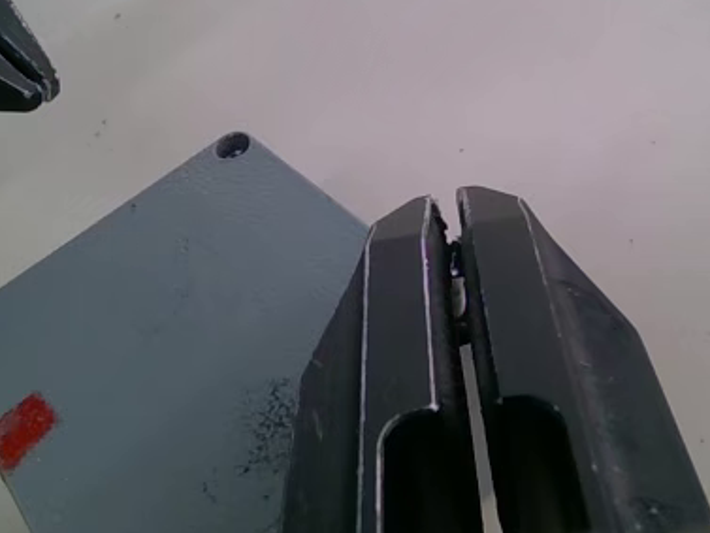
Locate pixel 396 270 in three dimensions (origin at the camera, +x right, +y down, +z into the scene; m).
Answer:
(0.005, 0.000, 0.086)

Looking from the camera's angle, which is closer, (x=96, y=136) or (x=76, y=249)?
(x=76, y=249)

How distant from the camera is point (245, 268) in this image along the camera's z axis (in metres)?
0.133

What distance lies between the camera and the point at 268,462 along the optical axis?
0.364ft

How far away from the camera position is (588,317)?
0.225 ft

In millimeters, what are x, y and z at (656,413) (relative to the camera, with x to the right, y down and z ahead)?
(26, 13, 64)

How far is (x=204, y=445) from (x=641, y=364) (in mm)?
70

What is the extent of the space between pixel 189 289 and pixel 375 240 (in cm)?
4.5

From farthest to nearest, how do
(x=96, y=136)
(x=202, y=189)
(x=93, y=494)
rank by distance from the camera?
(x=96, y=136) > (x=202, y=189) > (x=93, y=494)

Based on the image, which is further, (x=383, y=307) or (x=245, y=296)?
(x=245, y=296)

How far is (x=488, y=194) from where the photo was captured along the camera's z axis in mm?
100

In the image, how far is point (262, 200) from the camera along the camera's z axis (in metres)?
0.143

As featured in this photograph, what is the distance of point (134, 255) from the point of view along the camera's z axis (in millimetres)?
139

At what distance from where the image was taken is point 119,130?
0.242 m

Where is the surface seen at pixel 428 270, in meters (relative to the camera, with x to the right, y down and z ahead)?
(0.008, 0.000, 0.082)

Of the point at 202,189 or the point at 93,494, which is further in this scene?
the point at 202,189

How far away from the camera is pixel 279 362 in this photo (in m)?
0.121

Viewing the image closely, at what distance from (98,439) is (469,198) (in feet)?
0.222

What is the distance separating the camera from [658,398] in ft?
0.212

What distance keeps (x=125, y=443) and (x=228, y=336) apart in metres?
0.022

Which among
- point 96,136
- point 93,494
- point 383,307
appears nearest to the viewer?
point 383,307

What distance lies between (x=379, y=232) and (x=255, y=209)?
43 mm

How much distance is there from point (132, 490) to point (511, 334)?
0.069 metres
